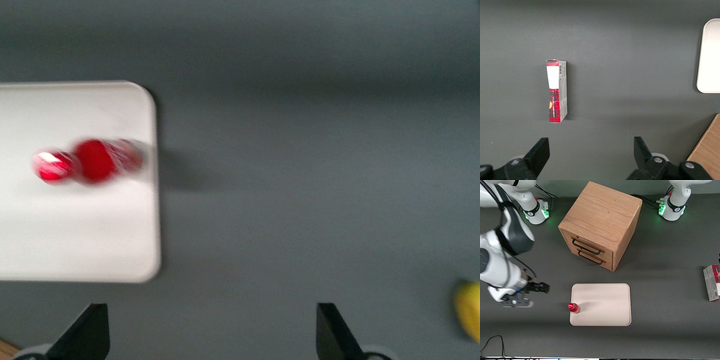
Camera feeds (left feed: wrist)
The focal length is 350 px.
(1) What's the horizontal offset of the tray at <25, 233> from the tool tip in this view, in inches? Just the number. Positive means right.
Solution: -10.9
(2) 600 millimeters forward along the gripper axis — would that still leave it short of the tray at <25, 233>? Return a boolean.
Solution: False
